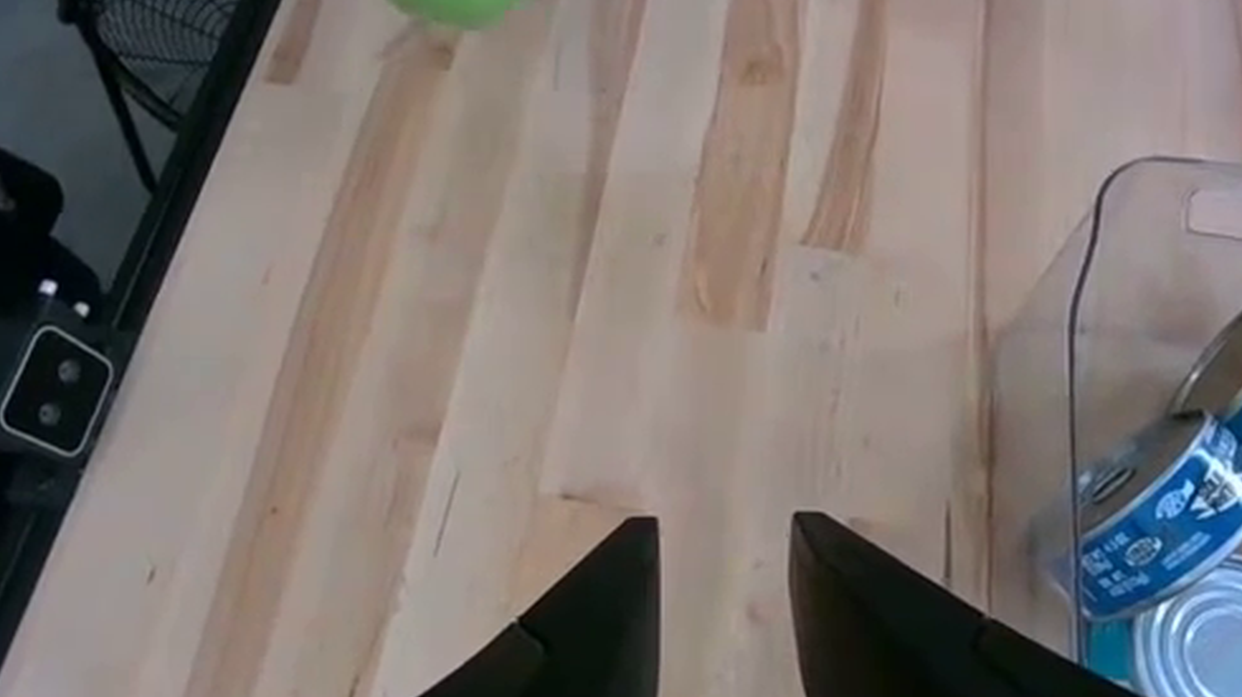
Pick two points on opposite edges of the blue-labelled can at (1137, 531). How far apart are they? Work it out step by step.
Physical size ≈ 7.7 cm
Edge pixels: (1069, 596), (1235, 439)
Apparent size = sqrt((1235 - 1069)^2 + (596 - 439)^2) = 228 px
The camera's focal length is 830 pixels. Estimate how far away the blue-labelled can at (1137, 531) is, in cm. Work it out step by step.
Distance = focal length * physical size / apparent size = 830 * 7.7 / 228 = 28.0 cm
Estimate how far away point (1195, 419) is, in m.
0.30
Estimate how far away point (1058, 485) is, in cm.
36.3
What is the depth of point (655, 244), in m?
0.39
